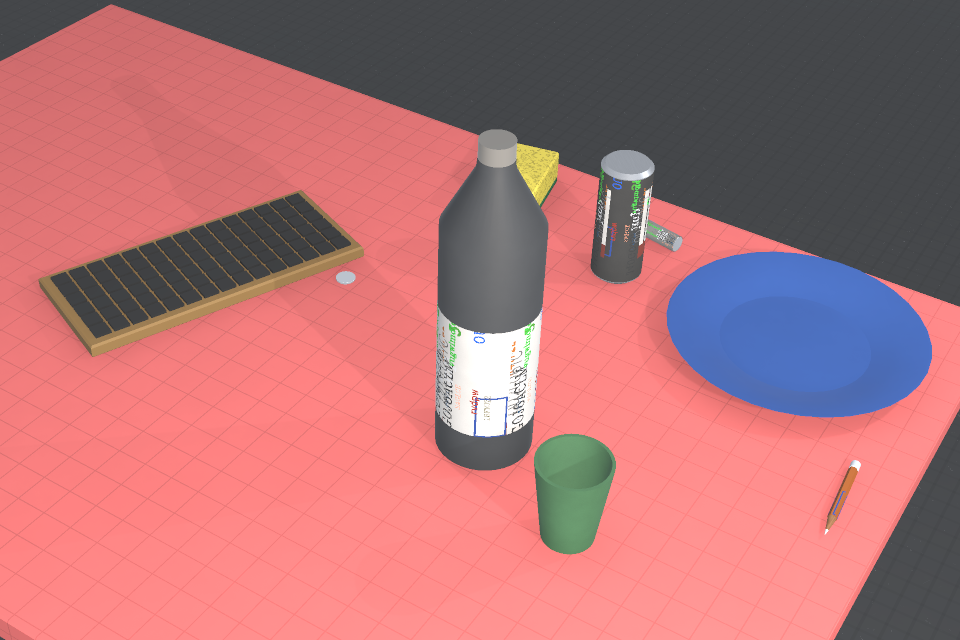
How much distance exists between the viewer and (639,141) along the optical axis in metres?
3.193

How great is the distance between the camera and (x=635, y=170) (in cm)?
138.5

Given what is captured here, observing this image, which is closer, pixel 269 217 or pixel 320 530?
pixel 320 530

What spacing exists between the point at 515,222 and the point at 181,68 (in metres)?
0.833

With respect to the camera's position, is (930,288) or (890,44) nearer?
(930,288)

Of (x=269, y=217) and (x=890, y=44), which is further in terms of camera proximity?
(x=890, y=44)

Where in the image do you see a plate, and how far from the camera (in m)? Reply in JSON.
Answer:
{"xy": [799, 334], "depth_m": 1.401}

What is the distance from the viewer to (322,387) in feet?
4.337

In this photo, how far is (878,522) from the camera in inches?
47.65

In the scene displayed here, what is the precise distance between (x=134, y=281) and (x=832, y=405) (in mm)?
687

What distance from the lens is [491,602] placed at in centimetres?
112.8

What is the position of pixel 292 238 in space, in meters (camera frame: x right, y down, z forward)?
(-0.196, -0.085, 1.477)

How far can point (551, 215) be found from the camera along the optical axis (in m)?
1.557

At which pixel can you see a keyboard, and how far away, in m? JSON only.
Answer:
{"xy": [197, 271], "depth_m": 1.427}

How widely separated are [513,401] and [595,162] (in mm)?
1974

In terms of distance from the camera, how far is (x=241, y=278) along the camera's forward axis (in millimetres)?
1421

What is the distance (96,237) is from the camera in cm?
149.6

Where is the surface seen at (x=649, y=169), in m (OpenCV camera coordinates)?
(0.166, -0.148, 1.389)

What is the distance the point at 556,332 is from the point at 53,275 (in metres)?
0.506
